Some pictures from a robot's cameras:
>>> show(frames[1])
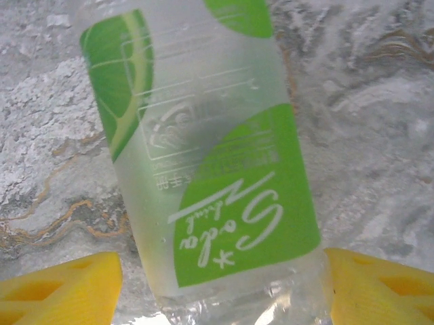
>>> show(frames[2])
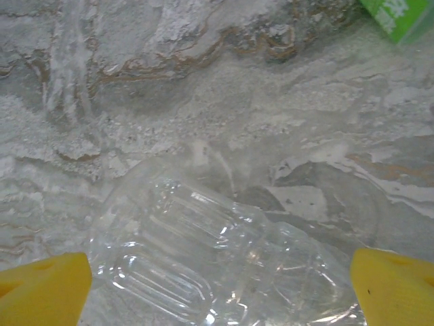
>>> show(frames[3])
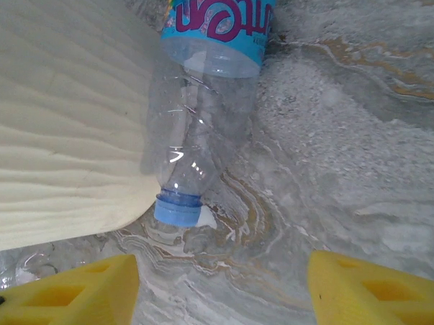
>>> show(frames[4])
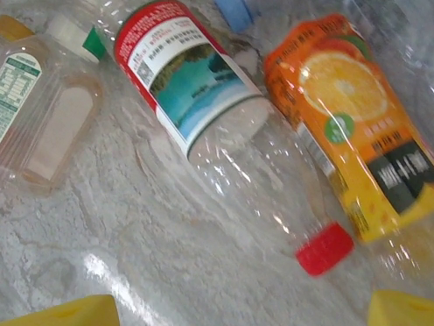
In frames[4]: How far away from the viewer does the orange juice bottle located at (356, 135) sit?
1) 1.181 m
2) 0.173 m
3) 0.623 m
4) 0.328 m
2) 0.173 m
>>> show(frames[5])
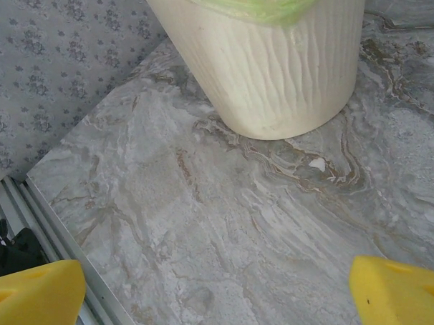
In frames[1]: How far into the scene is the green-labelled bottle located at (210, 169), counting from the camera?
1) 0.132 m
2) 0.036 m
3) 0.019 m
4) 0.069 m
4) 0.069 m
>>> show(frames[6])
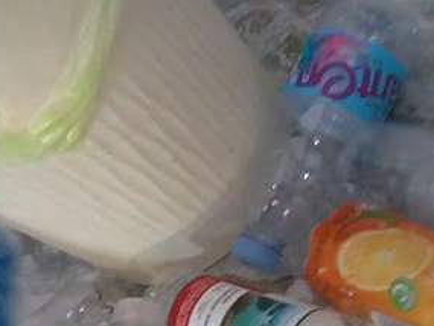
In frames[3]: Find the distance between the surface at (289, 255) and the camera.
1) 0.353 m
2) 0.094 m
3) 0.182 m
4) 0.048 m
3) 0.182 m
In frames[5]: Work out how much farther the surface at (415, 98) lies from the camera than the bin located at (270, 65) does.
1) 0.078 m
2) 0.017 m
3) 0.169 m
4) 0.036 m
1) 0.078 m
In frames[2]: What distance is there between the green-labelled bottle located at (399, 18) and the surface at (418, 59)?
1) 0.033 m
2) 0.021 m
1) 0.033 m
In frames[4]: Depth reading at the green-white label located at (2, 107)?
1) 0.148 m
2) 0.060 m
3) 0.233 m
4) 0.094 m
3) 0.233 m
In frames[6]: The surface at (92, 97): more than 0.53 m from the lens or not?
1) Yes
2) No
2) No
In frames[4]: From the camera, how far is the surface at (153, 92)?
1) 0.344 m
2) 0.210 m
2) 0.210 m
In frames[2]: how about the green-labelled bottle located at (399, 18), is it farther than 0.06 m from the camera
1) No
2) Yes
2) Yes
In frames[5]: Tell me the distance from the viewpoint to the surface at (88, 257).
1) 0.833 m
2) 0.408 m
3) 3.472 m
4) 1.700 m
2) 0.408 m
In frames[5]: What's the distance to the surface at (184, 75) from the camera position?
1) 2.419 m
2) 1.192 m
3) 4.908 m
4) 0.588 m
4) 0.588 m
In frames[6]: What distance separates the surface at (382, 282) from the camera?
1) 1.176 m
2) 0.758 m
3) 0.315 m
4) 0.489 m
3) 0.315 m
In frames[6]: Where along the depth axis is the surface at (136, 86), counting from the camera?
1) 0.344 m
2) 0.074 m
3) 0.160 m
1) 0.344 m
